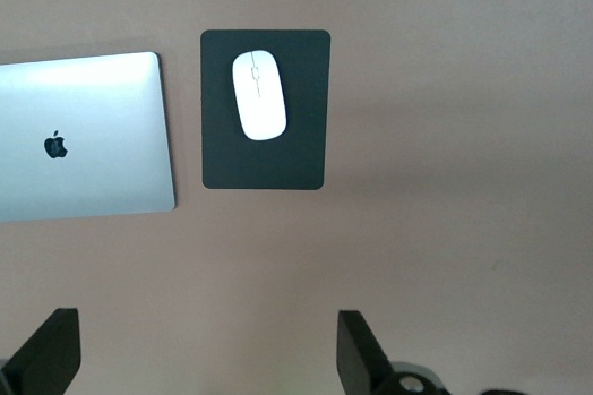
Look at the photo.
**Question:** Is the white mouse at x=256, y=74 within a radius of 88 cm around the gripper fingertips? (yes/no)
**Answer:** yes

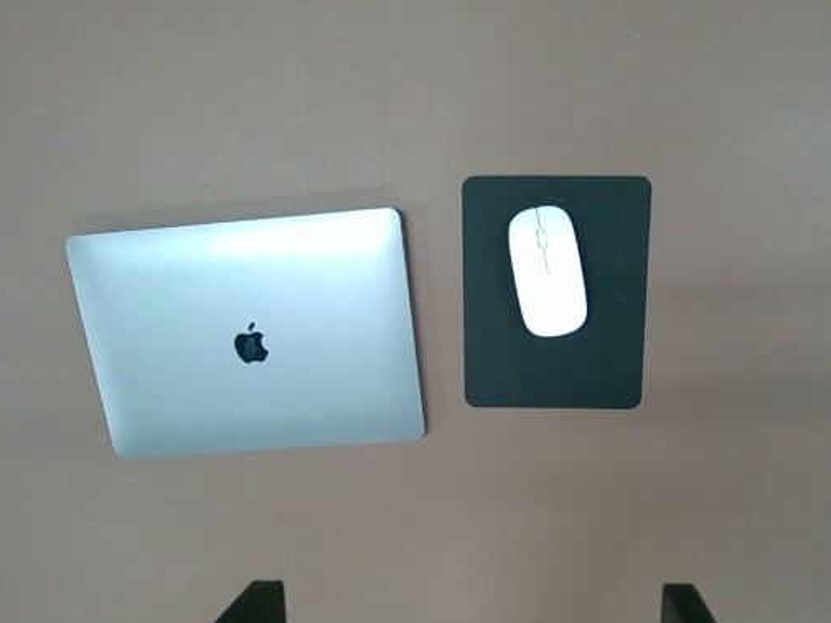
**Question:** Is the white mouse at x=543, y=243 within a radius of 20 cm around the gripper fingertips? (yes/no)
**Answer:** no

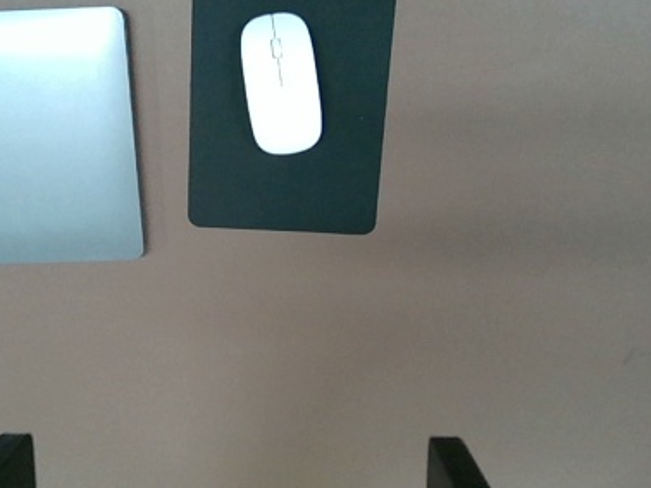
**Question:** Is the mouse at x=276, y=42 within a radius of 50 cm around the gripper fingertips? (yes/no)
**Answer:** yes

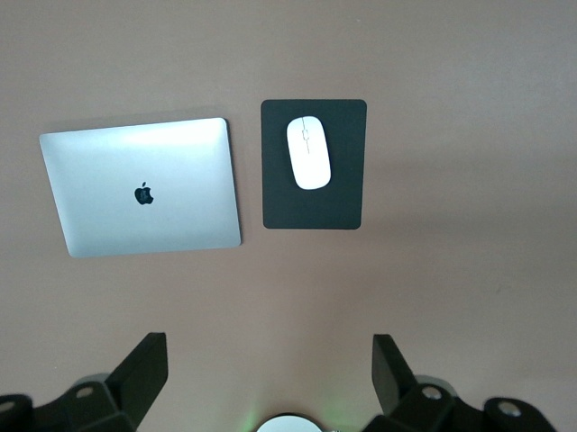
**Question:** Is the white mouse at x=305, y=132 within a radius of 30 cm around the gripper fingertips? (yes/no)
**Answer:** no

